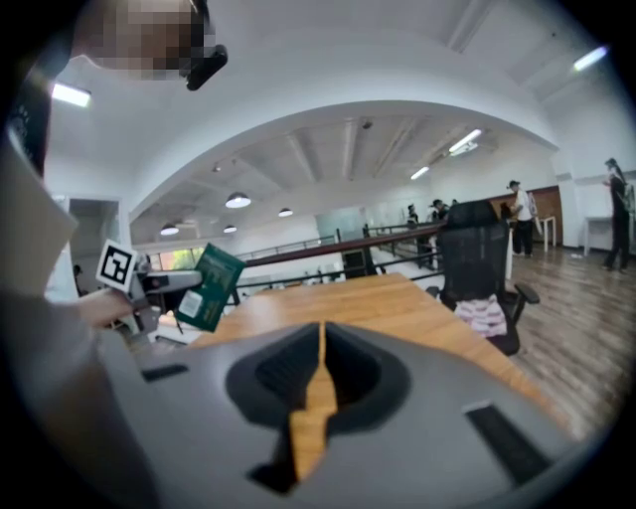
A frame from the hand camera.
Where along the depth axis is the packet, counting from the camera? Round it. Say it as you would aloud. Twenty-three centimetres
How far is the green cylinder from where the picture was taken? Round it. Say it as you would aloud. Not in frame
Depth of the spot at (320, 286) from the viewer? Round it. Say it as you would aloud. Ninety-one centimetres
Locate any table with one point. (368, 303)
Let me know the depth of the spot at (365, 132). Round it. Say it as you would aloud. Three hundred twenty-nine centimetres
